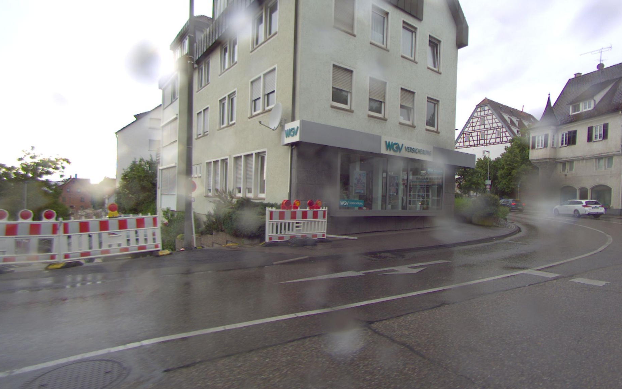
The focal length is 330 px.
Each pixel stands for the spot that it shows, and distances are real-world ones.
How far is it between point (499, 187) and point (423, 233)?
56.0 metres

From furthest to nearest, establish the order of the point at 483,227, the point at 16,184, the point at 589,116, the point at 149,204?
the point at 16,184 > the point at 589,116 > the point at 149,204 > the point at 483,227

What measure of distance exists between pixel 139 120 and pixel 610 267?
47224mm

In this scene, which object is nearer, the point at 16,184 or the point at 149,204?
the point at 149,204

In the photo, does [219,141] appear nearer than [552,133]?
Yes

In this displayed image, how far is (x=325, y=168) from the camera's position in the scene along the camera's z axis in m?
10.9

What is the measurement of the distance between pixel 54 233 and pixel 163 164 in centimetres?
1691

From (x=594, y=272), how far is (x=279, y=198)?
7851mm

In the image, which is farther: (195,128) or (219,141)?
(195,128)

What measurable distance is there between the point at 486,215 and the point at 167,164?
20039mm

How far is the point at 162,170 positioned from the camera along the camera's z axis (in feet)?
80.1

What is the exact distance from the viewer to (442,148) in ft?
50.5

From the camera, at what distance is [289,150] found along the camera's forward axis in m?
11.4

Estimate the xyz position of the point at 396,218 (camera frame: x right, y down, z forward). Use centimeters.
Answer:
(370, 102, 1428)

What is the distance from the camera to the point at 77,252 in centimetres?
789

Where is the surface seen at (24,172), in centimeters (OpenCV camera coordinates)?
(-3609, -268, 4276)

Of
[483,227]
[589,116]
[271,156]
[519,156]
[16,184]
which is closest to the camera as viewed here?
[271,156]

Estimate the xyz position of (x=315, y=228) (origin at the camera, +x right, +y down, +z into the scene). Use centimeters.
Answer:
(13, 107, 1078)

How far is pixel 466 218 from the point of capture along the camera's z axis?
1947 centimetres

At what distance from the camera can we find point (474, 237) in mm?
12731

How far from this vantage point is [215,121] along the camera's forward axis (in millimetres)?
17540

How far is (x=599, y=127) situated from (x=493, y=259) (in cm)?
2400

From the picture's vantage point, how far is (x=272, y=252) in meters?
10.1
